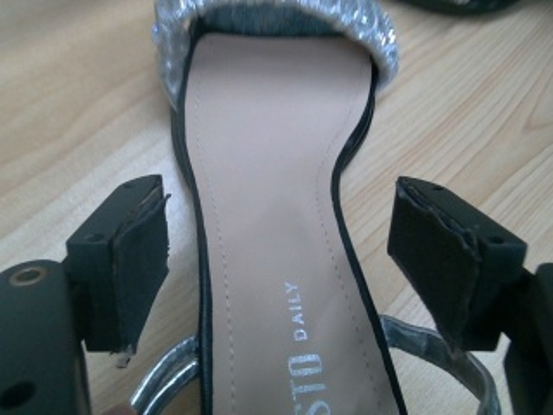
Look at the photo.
Please estimate how far the spot at pixel <299, 109> lies from the tan insole at <270, 156>. I need it in m. Answer: 0.029m
nearer the camera? the spot at pixel <381, 256> or the tan insole at <270, 156> Answer: The tan insole at <270, 156>
Given the spot at pixel <327, 102> and the spot at pixel <68, 305>, return the one closer to the camera. Answer: The spot at pixel <68, 305>
Need the camera-distance difference: the spot at pixel <78, 168> minus the spot at pixel <203, 263>. I need it in m. Answer: 0.035m
Guess how far the spot at pixel <73, 217> is from the lens. I need it in m. Answer: 0.137m
Quick one: depth of the spot at pixel <299, 109>? I need it in m. Answer: 0.153m
